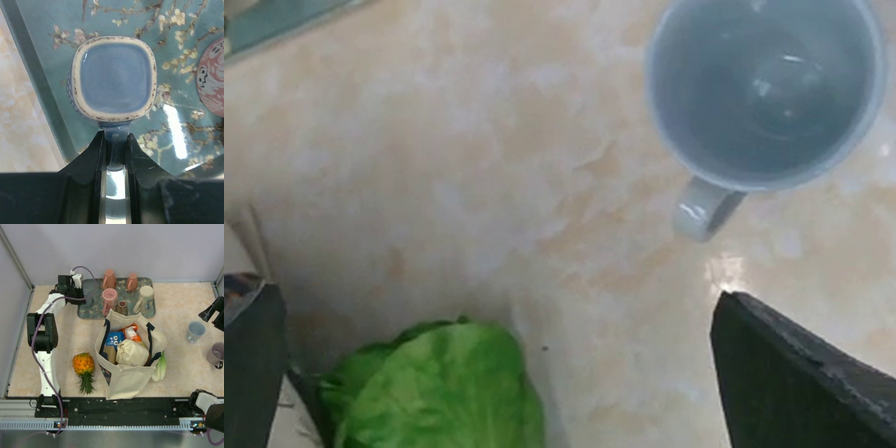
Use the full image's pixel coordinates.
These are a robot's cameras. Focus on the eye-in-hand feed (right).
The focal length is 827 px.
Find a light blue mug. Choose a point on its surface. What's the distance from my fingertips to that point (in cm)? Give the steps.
Where the fingertips would meet: at (499, 310), depth ≈ 14.9 cm
Light blue mug: at (765, 73), depth ≈ 36.9 cm
Forward = object depth - fingertip depth = 36.9 - 14.9 = 22.0 cm
Right of the fingertips ≈ 11.3 cm
Down from the fingertips ≈ -7.5 cm
Straight-line distance = √(forward² + right² + down²) = √(22.0² + 11.3² + (-7.5)²) = 25.8 cm
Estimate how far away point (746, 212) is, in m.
0.393
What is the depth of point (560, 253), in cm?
43.6
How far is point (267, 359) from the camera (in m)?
0.136
